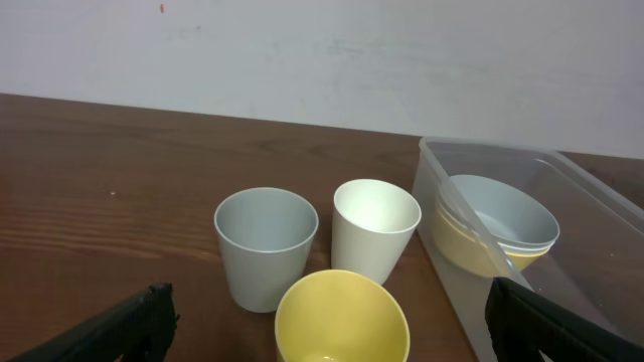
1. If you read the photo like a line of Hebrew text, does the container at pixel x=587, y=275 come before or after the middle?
before
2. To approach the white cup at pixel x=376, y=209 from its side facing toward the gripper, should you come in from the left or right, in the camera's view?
left
